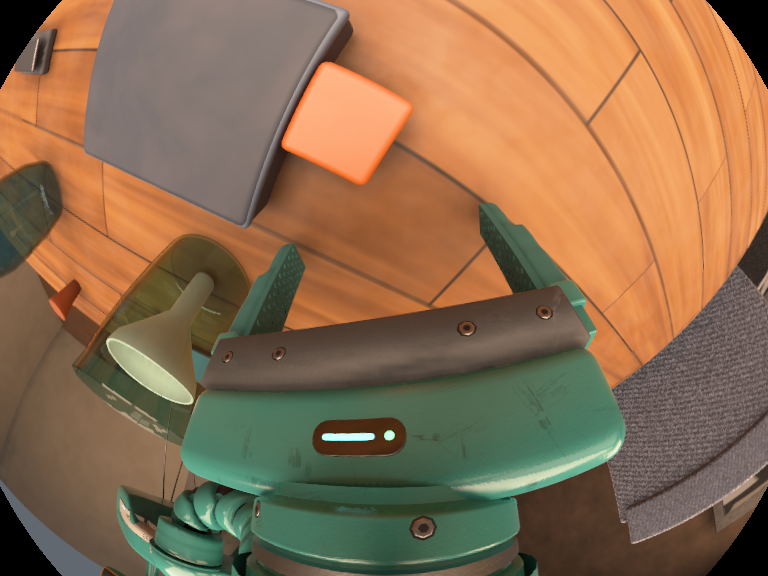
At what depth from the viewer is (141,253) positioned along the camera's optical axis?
16.9 cm

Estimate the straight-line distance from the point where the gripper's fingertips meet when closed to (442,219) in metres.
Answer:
0.039

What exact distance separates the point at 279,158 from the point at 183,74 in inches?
2.82

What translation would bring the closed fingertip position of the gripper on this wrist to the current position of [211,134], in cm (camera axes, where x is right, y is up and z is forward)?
(-8.2, 4.2, -6.1)

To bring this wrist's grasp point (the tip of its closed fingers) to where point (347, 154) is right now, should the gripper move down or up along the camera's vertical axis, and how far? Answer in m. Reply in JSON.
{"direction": "up", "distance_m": 0.027}

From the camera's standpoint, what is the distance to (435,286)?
7.61 inches

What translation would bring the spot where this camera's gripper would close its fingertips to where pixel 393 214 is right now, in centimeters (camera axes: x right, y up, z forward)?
(0.5, 1.5, 0.6)

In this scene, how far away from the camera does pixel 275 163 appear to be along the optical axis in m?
0.113

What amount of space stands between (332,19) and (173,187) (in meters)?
0.115

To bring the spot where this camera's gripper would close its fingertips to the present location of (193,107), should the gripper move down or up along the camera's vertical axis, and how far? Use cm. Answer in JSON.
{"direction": "up", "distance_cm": 5.4}

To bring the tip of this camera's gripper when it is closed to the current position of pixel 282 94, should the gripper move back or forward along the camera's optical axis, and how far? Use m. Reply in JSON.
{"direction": "back", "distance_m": 0.069}

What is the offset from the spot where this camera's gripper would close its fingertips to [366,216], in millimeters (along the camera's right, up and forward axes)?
(-12, 14, 7)

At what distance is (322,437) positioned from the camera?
45 millimetres

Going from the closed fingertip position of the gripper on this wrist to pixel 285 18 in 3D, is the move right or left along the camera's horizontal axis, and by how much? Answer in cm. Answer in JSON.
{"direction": "left", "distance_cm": 4.0}

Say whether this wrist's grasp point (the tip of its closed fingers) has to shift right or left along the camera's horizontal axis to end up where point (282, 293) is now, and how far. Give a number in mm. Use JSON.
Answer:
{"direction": "left", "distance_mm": 54}

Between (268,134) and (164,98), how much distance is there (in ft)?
0.220

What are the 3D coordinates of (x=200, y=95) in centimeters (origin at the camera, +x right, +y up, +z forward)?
(-8.4, 8.8, 7.5)

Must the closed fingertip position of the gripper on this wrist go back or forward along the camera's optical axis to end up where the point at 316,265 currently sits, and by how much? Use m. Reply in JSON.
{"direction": "forward", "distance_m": 0.032}

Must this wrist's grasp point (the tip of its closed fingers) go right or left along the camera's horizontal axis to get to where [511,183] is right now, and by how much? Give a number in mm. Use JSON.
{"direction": "right", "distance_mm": 78}

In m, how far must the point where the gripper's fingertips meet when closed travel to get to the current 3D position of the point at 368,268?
0.039
